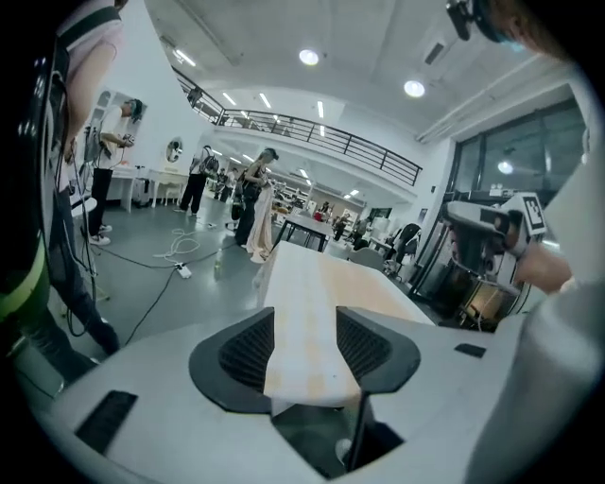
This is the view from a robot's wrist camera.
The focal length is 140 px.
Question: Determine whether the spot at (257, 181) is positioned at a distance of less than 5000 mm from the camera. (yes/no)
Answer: Yes.

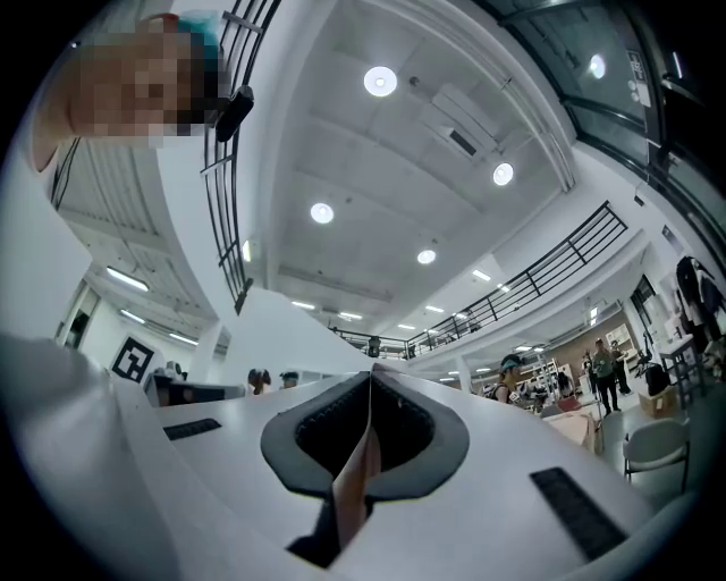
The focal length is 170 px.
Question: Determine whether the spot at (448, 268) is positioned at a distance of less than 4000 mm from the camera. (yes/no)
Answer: No.

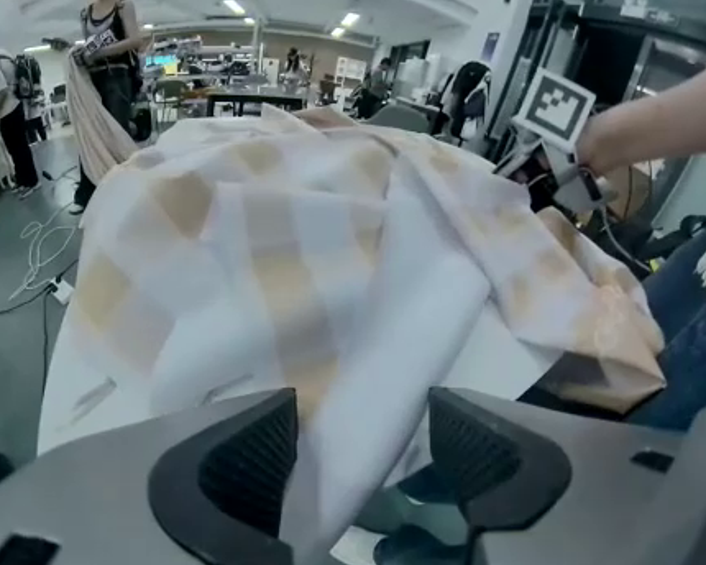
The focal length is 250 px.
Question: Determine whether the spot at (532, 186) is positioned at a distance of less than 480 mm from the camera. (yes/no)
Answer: Yes.

